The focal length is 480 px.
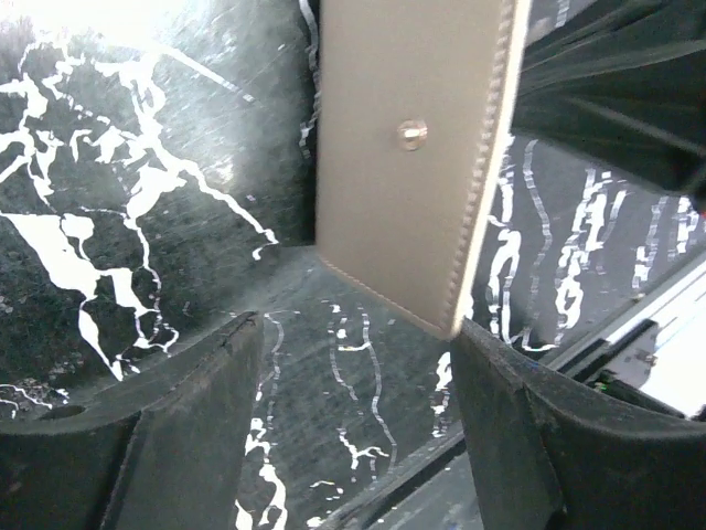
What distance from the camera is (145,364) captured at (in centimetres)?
16.4

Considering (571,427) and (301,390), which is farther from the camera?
(301,390)

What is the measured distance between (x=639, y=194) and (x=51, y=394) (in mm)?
355

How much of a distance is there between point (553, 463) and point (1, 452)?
7.0 cm

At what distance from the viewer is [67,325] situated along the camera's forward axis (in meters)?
0.146

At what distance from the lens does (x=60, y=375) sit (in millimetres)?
149

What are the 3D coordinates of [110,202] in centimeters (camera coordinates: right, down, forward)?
(-7.2, -1.8, 14.2)

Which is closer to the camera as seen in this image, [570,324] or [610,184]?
[610,184]

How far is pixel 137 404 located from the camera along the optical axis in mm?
80

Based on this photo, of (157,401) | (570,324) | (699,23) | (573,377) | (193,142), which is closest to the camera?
(157,401)

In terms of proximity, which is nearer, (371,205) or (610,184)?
(371,205)

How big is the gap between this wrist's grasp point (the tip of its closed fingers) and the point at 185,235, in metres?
0.063

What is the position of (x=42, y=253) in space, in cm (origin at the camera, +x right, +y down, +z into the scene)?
(-8.8, -0.3, 13.6)

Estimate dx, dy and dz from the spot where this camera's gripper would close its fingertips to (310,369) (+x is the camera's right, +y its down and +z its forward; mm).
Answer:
(-19, 26, 58)

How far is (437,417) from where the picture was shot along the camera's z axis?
0.274 m

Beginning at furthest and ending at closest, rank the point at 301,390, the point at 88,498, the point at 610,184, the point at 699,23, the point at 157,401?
the point at 610,184
the point at 301,390
the point at 699,23
the point at 157,401
the point at 88,498

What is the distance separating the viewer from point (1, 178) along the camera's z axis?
0.412ft

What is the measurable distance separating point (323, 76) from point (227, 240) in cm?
6.4

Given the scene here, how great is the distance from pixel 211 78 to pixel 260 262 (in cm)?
6.4

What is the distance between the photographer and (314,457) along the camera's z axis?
22.7 centimetres

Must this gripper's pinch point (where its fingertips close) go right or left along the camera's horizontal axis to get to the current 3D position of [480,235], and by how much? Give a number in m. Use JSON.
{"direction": "right", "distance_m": 0.033}

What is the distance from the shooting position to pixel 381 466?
0.849 ft

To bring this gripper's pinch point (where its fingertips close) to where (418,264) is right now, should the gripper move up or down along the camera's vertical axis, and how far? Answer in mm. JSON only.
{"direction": "up", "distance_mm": 19}

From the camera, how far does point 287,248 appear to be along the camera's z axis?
182 millimetres

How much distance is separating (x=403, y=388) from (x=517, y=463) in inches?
6.37

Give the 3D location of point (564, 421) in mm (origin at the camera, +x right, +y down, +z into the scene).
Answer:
(31, 23, 69)

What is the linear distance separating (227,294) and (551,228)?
0.194 meters
